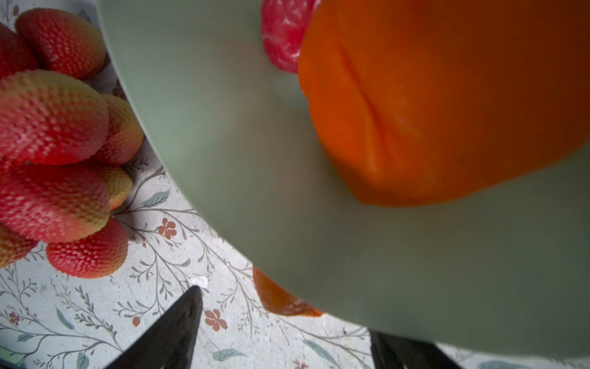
Q1. Estimate the real-world distance between the spot at pixel column 149, row 244 and the spot at pixel column 175, row 230. Roughly is fine.
A1. ~0.03 m

Q2. Tell me which of the spot at pixel column 175, row 230 and the spot at pixel column 41, row 290 is more distant from the lens.
A2. the spot at pixel column 41, row 290

Q3. For this image, determine the depth of the spot at pixel column 265, row 336. Roughly is fine.
A3. ~0.15 m

Q4. Relative to the spot at pixel column 321, row 308, how far back does the spot at pixel column 58, row 50 sit? Roughly is fine.
A4. ~0.05 m

Q5. Estimate the camera's range to the spot at pixel column 234, row 284. Roughly is fine.
A5. ~0.15 m

Q6. Need depth of the spot at pixel column 149, row 244 from the camera. Roughly is fine.
A6. ~0.16 m

Q7. what's the real distance the spot at pixel column 58, row 50 to the spot at pixel column 234, row 284
Roughly is fine.
A7. ~0.17 m

Q8. Kindly provide the distance between the spot at pixel column 41, row 290 and the spot at pixel column 321, row 308. Roughly is fine.
A8. ~0.29 m

